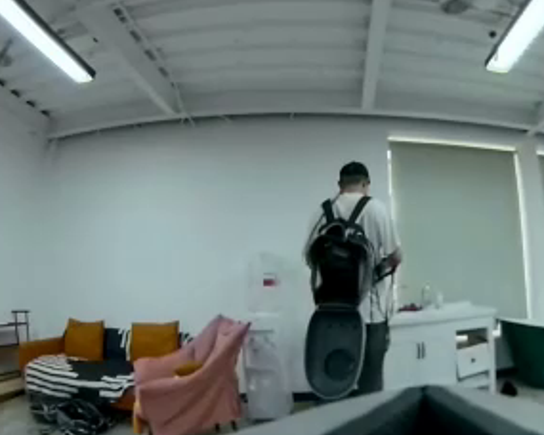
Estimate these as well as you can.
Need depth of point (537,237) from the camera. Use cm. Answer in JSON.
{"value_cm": 207}
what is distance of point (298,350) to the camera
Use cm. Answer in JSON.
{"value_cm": 237}
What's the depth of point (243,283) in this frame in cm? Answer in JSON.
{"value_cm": 270}
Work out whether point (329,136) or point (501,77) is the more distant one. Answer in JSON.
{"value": "point (329,136)"}
